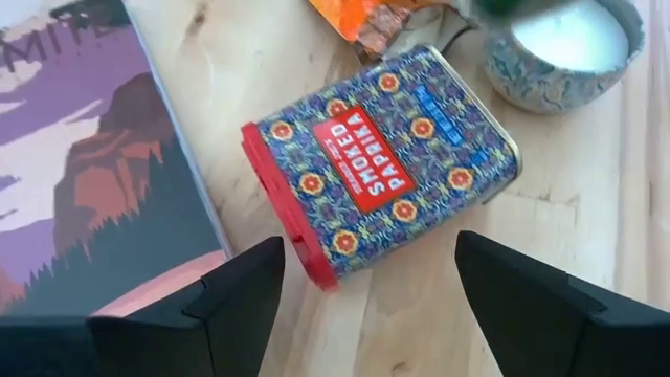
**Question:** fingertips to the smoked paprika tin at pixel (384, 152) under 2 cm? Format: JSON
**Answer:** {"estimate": false}

